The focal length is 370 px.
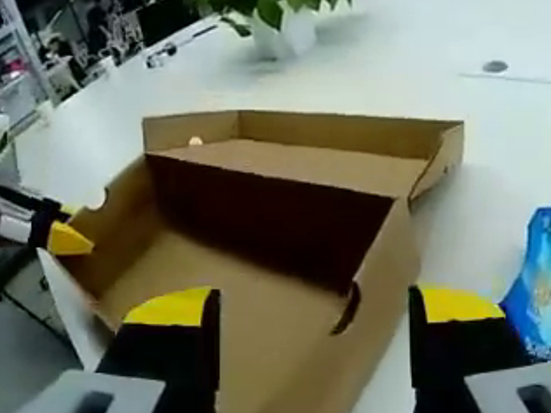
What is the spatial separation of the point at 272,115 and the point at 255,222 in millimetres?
159

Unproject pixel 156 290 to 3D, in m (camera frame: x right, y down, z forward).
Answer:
(-0.113, 0.083, 0.333)

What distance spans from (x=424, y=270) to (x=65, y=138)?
99.6 cm

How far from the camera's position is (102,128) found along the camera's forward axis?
844 mm

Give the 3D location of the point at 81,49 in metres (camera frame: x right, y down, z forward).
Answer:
(-3.172, -2.296, 4.878)

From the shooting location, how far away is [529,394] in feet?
0.17

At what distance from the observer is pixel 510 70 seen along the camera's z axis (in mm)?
400

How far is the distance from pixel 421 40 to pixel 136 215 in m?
0.54

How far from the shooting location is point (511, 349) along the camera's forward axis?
0.222 feet

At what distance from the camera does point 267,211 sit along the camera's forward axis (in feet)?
0.96

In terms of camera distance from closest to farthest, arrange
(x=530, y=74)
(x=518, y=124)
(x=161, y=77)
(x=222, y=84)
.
1. (x=518, y=124)
2. (x=530, y=74)
3. (x=222, y=84)
4. (x=161, y=77)

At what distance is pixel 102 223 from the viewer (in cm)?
34.0

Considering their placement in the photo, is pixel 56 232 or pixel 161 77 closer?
pixel 56 232

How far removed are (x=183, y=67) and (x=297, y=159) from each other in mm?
777

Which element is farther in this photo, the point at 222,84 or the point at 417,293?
the point at 222,84

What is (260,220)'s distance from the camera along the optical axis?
0.30 m

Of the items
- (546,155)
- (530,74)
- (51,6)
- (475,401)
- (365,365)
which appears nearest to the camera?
(475,401)

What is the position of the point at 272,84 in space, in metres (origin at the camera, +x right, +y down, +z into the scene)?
(-0.007, -0.220, 0.641)

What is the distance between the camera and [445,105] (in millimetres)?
400

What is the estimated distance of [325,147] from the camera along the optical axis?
15.29 inches

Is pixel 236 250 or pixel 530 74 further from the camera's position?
pixel 530 74

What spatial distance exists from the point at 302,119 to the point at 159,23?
292.8 cm

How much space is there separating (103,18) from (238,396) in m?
6.33
